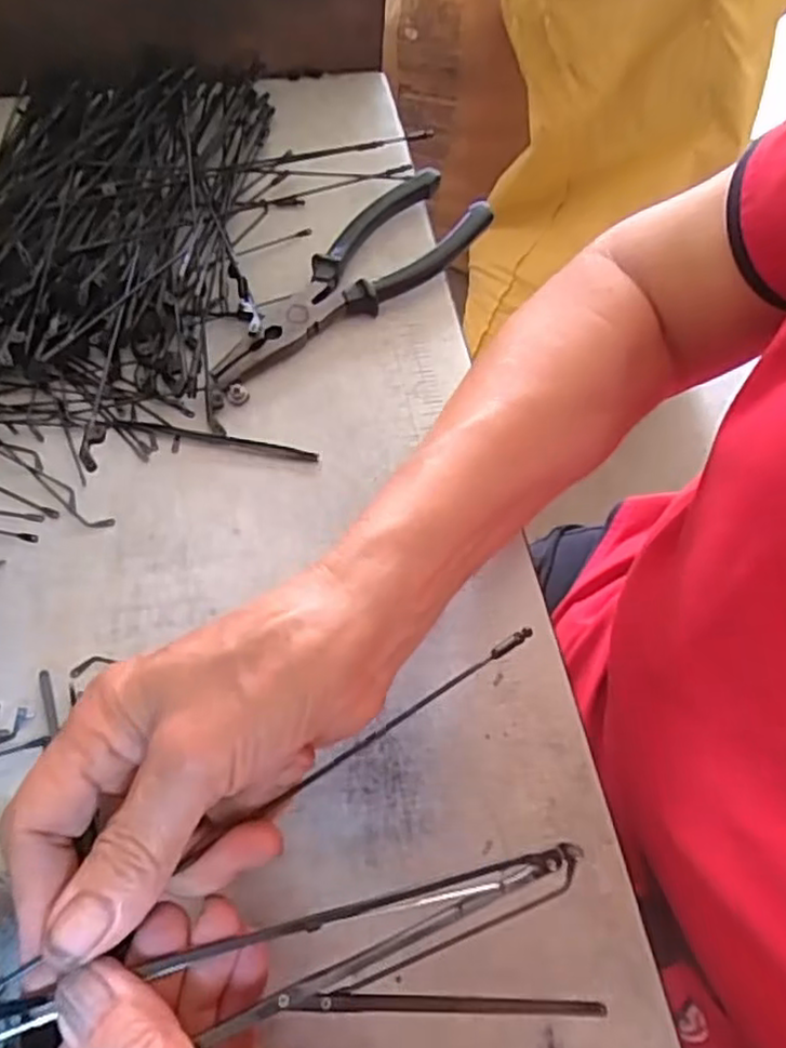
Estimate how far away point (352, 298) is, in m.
0.387
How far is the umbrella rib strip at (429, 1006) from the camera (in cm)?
21.2
